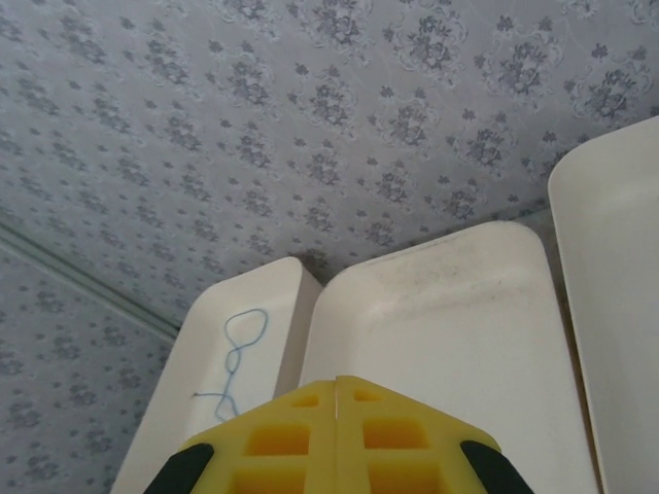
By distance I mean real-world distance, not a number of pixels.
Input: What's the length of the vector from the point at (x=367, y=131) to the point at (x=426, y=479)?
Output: about 41.1 cm
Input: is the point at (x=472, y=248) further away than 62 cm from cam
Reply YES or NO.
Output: NO
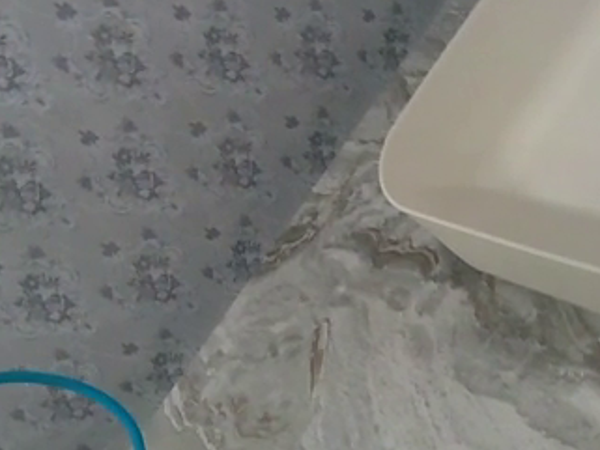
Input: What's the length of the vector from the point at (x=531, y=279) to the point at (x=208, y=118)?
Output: about 32.0 cm
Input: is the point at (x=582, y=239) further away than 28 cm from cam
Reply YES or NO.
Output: YES
